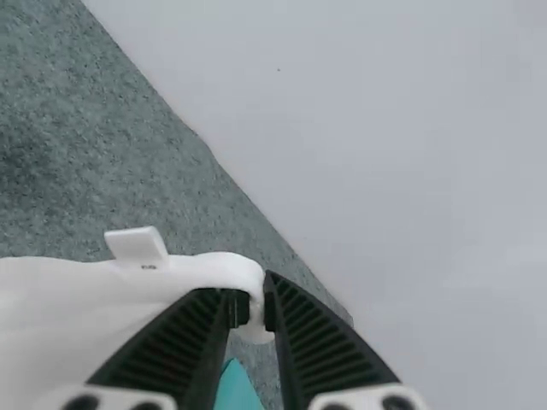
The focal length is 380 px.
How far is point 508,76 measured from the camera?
1.364 ft

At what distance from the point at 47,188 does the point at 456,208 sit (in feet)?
1.562

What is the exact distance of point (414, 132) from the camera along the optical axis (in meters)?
0.463

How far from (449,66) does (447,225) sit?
0.227 m

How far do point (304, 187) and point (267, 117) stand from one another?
113 mm

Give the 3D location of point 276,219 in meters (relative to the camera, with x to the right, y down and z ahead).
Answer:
(-0.008, 0.020, 0.545)

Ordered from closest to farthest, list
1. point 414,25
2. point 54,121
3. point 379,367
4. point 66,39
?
point 379,367 < point 54,121 < point 66,39 < point 414,25

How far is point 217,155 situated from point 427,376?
550mm

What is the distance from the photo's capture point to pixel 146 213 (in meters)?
0.329

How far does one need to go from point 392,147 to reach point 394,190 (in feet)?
0.215

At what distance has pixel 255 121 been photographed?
1.522 ft

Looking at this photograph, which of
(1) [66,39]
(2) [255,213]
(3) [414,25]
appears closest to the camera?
(1) [66,39]

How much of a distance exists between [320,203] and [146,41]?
29.1 centimetres

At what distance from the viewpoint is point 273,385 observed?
0.386m

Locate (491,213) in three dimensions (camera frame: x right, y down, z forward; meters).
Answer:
(0.278, 0.012, 0.514)

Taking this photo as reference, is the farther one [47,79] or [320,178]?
[320,178]

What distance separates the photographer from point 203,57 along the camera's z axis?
1.373 ft

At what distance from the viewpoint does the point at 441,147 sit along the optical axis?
1.548 ft

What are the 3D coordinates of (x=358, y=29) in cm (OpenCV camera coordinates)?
(7.8, -18.0, 39.5)

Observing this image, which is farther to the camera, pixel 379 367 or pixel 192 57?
pixel 192 57

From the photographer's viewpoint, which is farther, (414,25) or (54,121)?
(414,25)

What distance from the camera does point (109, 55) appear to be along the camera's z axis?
367mm

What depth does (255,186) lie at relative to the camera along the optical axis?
0.521 m
